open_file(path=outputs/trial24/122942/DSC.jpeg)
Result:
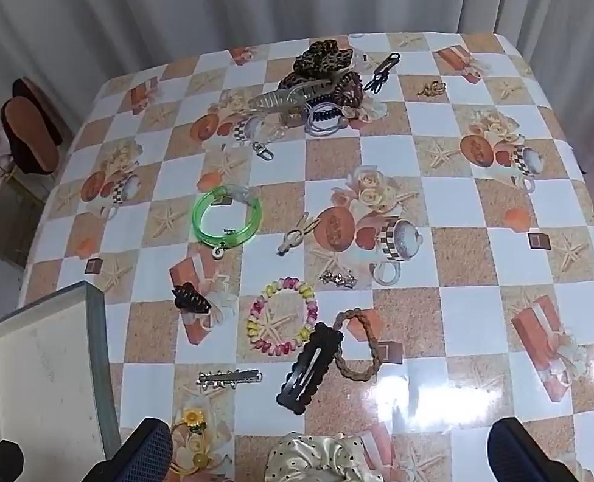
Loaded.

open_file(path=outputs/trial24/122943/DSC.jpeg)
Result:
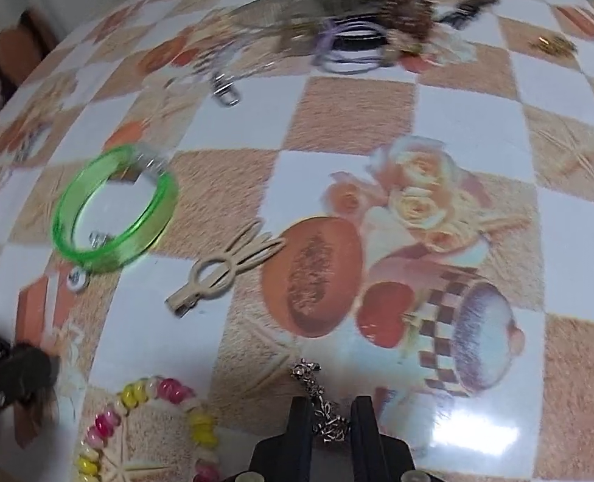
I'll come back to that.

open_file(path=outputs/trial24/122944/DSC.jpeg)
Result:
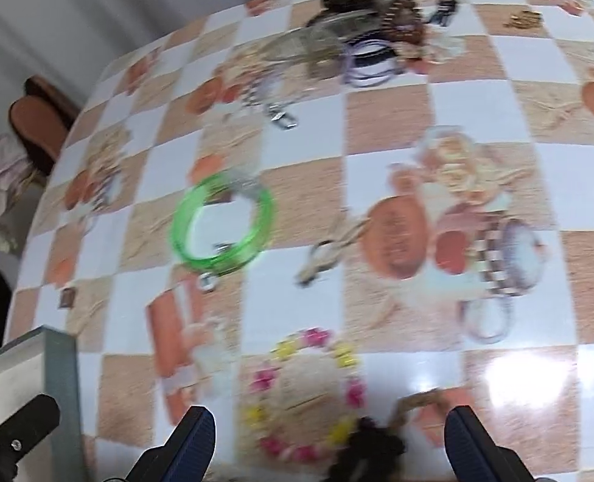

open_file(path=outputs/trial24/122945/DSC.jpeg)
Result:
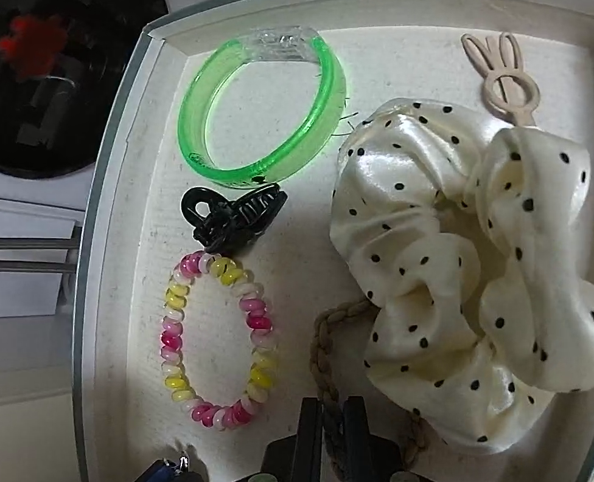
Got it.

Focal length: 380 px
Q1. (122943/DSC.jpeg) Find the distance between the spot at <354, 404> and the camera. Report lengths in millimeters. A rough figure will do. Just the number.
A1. 109

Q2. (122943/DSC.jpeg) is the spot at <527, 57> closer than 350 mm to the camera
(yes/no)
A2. yes

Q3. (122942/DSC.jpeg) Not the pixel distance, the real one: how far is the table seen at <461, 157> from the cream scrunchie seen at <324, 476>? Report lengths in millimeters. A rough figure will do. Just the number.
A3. 371

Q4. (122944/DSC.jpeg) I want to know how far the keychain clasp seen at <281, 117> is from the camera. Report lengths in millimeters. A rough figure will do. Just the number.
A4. 293

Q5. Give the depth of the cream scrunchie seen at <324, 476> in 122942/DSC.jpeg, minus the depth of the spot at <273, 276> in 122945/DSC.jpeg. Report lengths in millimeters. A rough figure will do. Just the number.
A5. 115

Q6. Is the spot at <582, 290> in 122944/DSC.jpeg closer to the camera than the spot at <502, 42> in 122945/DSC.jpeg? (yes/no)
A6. no

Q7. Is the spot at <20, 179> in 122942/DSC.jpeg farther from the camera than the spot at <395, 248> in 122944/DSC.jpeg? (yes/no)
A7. yes

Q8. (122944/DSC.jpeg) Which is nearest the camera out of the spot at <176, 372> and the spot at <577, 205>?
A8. spot at <577, 205>

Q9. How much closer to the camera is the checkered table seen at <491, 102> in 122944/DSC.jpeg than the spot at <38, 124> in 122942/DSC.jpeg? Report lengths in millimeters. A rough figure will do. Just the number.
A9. 518

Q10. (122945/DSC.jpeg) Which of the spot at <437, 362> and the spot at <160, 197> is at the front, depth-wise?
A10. spot at <437, 362>

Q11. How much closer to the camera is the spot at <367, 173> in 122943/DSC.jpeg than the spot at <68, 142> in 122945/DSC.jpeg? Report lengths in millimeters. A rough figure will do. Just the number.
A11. 481

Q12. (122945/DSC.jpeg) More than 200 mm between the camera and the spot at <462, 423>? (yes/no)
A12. no

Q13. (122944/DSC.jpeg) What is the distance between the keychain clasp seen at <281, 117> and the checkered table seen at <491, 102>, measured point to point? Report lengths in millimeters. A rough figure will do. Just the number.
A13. 160

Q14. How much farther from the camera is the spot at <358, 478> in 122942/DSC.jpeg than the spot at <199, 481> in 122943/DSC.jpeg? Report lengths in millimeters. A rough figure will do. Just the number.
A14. 114

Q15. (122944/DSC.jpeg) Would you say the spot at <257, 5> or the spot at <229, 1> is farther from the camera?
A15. spot at <229, 1>

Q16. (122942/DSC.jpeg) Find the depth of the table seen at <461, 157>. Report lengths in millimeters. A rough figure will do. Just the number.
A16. 408

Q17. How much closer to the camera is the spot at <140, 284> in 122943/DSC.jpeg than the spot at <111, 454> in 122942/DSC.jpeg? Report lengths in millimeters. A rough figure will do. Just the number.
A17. 118

